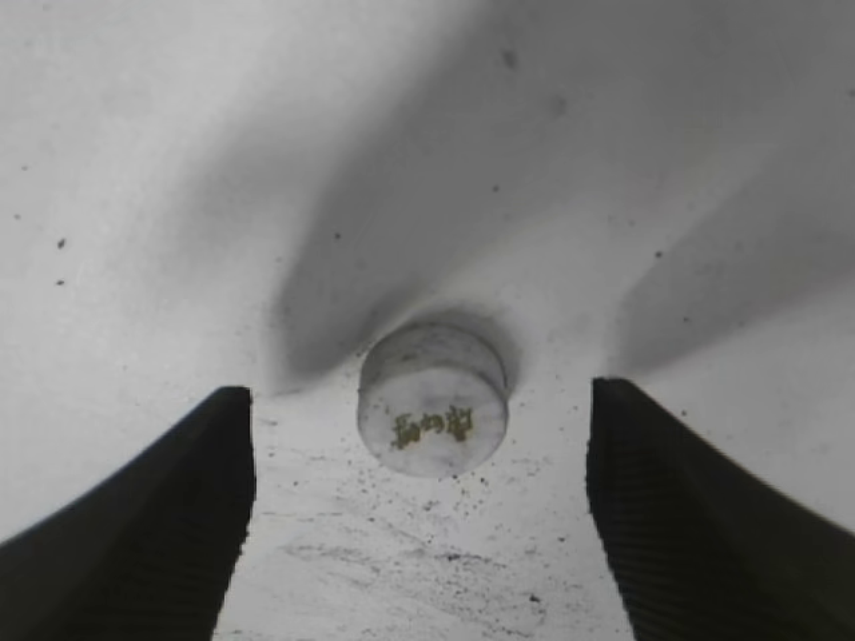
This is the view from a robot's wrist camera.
**Before I do anything, I need to know how wide the cap at <432, 399> is. [cm] Format: JSON**
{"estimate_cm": 2.7}

**what depth is the cap at <432, 399> at
[cm] Format: JSON**
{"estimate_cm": 11.8}

